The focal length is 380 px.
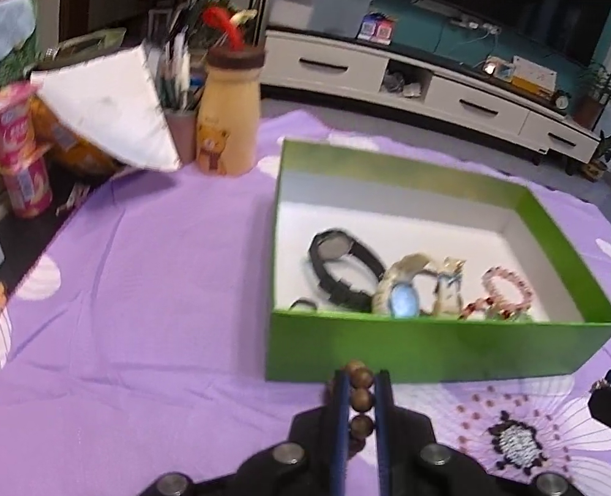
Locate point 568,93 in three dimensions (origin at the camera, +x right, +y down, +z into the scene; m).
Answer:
(1.637, -1.067, 1.845)

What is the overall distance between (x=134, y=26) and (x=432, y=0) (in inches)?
107.49

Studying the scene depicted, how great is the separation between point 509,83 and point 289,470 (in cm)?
235.0

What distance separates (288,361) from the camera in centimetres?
21.7

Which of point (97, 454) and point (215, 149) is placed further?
point (215, 149)

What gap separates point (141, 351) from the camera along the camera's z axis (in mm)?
233

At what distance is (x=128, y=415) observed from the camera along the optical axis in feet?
0.65

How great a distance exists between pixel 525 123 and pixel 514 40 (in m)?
0.54

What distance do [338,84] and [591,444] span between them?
182.4 cm

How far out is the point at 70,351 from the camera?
0.22 meters

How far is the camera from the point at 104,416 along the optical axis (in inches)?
7.61

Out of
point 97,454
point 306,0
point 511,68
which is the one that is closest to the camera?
point 97,454

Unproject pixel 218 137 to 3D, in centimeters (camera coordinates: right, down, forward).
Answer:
(-9.4, -11.7, 38.3)

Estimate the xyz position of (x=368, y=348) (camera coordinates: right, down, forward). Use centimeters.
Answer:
(3.6, 5.9, 21.1)

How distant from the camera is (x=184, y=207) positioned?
14.07 inches

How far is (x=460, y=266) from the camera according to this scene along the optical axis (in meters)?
0.33

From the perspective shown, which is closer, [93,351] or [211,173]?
[93,351]

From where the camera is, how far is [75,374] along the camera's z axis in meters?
0.21

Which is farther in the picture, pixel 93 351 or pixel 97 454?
pixel 93 351

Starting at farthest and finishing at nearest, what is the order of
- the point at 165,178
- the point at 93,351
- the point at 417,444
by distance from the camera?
the point at 165,178 → the point at 93,351 → the point at 417,444

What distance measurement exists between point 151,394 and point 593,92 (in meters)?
2.72

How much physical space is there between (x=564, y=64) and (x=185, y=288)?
2.53m

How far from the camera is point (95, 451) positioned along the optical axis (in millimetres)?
175
